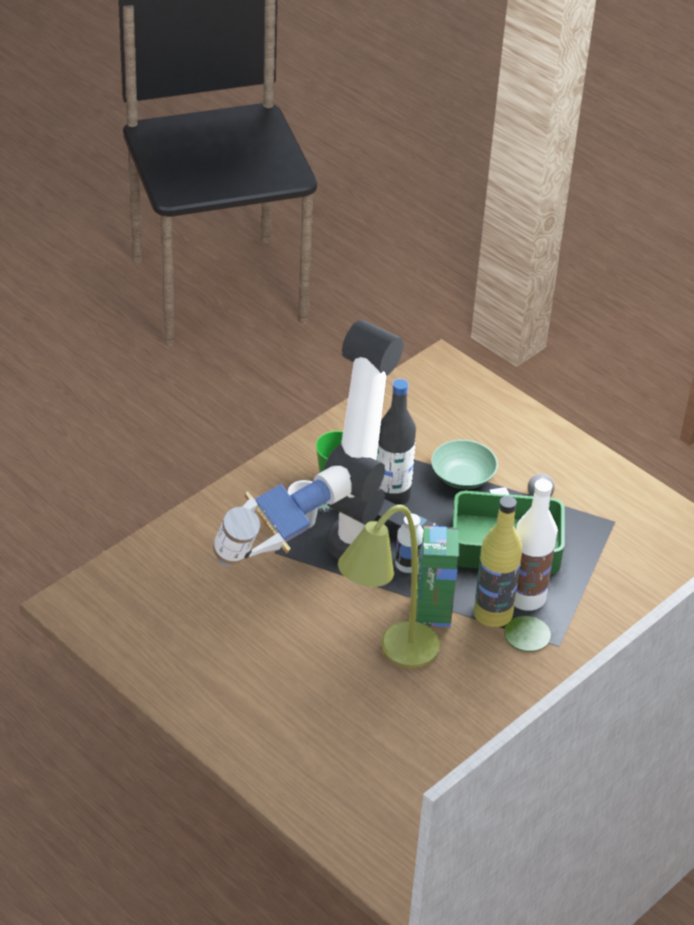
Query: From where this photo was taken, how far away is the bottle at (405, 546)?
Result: Approximately 3.90 m.
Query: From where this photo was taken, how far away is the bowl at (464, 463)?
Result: Approximately 4.18 m.
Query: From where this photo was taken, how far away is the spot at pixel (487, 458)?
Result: Approximately 4.16 m.
